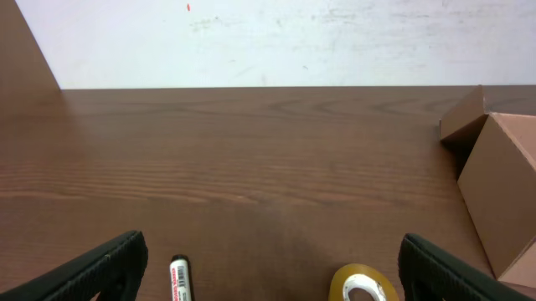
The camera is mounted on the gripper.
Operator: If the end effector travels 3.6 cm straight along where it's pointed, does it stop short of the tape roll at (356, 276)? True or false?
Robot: True
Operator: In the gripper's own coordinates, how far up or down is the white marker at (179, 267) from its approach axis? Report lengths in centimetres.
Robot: Move 13.5 cm down.
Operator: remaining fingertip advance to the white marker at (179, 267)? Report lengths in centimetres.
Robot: About 10.7 cm.
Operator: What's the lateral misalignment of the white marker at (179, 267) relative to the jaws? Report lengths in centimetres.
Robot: About 8.3 cm left, I think.
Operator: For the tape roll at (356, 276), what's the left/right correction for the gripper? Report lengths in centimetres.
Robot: That's 7.4 cm right.
